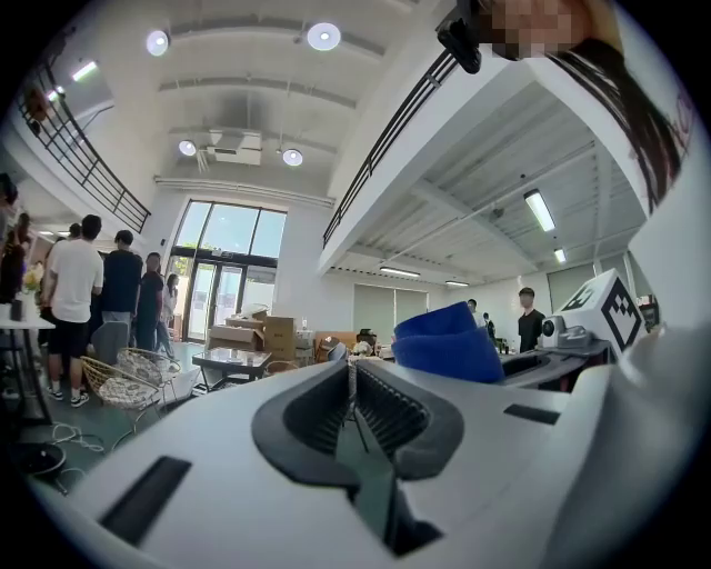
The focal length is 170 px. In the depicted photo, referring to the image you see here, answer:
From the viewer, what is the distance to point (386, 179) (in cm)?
157.0

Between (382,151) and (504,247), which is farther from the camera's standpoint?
(504,247)

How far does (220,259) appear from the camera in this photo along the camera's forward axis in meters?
4.24

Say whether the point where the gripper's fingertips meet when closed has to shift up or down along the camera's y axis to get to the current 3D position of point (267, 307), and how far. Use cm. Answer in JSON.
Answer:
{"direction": "down", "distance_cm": 60.1}

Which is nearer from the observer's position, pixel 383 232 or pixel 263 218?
pixel 383 232

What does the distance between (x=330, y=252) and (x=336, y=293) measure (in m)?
1.87

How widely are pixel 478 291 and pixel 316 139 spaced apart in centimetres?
746.0

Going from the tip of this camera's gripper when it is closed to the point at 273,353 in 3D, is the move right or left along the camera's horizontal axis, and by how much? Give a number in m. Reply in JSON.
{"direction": "left", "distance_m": 1.573}

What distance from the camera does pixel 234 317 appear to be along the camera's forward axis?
10.832 ft

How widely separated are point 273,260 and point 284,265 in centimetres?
46.9

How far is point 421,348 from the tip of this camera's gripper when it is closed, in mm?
50

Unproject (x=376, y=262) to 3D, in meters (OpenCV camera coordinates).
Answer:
(0.625, -0.511, 4.560)

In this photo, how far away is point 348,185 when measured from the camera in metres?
4.54

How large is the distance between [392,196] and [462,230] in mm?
1713

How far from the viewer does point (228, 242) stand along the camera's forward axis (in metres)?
4.44

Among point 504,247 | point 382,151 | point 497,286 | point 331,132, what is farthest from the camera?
point 497,286

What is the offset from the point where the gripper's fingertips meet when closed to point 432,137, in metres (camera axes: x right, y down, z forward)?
(0.587, -1.136, 0.846)

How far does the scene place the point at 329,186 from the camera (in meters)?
4.98

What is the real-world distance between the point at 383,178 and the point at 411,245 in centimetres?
195.5

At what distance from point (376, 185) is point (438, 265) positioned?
3398 millimetres

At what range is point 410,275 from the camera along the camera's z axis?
425.2cm

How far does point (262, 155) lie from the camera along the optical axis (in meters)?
4.23

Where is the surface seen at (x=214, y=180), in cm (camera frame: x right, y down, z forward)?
(-422.6, -308.8, 379.2)

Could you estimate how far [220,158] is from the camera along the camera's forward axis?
11.276ft

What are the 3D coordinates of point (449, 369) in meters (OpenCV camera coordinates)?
(0.075, 0.069, 0.112)

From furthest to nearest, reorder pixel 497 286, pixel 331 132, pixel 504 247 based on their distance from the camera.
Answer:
1. pixel 497 286
2. pixel 331 132
3. pixel 504 247
